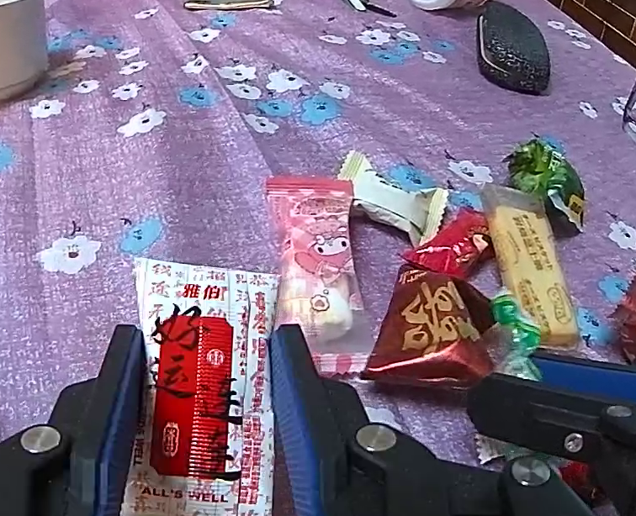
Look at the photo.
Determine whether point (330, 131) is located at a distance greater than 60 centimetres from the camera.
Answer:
no
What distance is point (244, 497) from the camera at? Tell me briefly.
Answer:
10.8 centimetres or so.
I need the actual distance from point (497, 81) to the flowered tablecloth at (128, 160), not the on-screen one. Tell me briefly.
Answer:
Around 28.8 centimetres, point to point.
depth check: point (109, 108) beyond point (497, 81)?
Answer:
no
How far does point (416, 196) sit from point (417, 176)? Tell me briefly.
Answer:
Estimated: 3.6 centimetres.
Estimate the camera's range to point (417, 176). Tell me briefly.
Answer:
I'd say 27.0 centimetres.
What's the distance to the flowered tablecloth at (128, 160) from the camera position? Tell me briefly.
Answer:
That's 24.3 centimetres.
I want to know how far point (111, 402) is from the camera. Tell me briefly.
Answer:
8.6 centimetres.
